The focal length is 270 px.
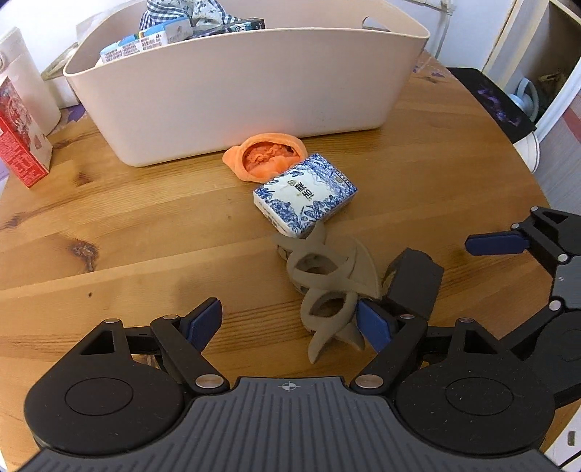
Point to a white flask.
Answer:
(25,80)

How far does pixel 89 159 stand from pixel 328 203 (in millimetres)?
246

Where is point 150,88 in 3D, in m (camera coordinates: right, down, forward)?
(-0.087, -0.095, 0.134)

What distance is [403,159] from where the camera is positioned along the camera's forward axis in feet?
0.79

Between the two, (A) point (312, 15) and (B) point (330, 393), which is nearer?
(B) point (330, 393)

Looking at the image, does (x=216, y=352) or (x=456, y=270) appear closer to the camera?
(x=216, y=352)

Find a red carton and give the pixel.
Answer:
(21, 145)

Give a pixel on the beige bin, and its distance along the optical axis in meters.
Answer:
[254,84], 0.156 meters

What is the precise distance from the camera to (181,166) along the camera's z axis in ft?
0.71

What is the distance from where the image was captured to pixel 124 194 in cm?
20.3

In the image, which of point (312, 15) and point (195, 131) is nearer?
point (195, 131)

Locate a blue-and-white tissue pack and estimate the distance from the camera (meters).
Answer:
(305, 198), 0.183 meters

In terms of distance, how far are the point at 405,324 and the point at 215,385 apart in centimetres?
6.8

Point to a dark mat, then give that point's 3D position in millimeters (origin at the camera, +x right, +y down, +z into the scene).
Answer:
(490, 97), at (468, -335, 444)

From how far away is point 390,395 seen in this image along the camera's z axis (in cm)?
6.0

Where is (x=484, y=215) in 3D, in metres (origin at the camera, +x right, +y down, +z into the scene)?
(0.195, -0.026, 0.222)

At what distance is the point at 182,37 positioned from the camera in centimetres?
14.9

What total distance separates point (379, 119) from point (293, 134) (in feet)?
0.28

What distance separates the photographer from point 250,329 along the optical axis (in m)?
0.17

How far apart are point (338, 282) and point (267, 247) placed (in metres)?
0.07

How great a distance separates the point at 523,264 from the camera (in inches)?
7.98

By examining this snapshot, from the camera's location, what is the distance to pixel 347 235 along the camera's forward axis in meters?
0.20

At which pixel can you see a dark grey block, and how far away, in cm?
[414, 283], 15.3 cm
